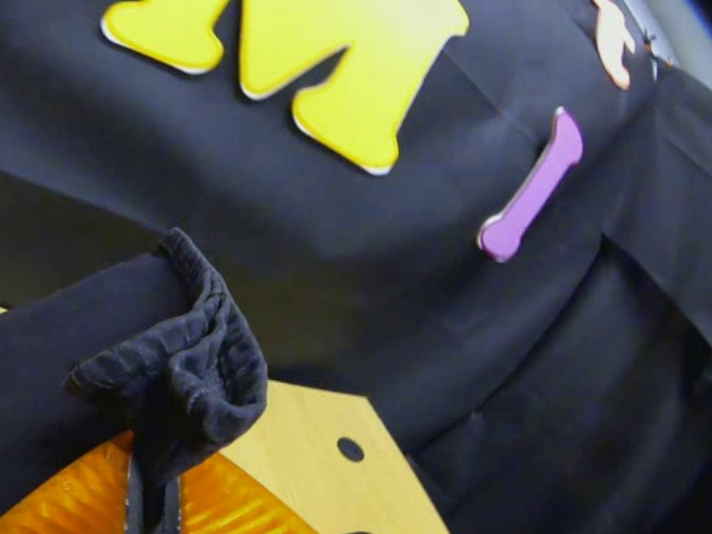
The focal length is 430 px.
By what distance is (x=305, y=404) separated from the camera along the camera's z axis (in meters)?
0.595

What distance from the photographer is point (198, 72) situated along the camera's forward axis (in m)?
0.327

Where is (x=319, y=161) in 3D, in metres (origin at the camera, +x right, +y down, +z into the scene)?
(-0.034, -0.126, 0.438)

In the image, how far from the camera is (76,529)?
0.062 metres

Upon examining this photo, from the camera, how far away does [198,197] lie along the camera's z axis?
39.2 centimetres

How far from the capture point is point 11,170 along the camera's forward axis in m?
0.273

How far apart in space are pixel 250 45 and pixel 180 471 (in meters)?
0.385

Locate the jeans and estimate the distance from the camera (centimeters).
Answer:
[115, 379], 10.5 centimeters

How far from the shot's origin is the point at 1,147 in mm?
258

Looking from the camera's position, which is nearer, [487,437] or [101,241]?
[101,241]

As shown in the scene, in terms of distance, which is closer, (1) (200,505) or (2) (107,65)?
(1) (200,505)

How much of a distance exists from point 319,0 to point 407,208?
0.282 m

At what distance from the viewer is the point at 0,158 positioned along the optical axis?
0.262 m

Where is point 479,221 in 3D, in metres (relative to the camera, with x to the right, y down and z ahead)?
(0.180, -0.068, 0.579)

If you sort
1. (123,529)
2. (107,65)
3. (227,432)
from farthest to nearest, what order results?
(107,65) > (227,432) > (123,529)

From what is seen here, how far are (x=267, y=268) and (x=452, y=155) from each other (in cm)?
28.4

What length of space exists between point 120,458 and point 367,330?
50.4 centimetres

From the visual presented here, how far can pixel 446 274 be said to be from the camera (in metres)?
0.611
